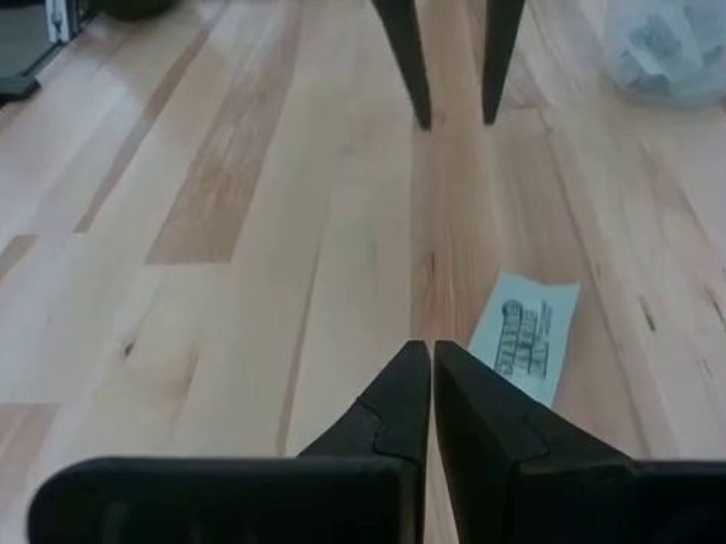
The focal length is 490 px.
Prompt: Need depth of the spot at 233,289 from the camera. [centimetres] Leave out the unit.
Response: 22.6

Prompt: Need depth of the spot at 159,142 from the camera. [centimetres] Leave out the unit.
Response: 32.3

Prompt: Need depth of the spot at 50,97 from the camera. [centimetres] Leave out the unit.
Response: 39.2

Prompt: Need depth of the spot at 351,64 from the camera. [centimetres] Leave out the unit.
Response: 36.0

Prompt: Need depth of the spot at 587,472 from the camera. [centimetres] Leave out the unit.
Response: 4.2

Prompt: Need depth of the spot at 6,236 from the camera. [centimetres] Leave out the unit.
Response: 27.8

